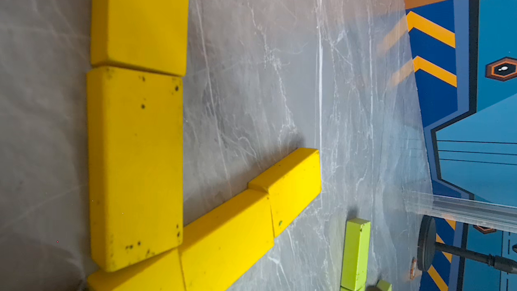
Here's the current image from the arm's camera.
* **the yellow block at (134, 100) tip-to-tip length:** 5.9 centimetres
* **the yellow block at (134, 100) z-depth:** 8.9 centimetres
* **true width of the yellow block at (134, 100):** 3.0 centimetres
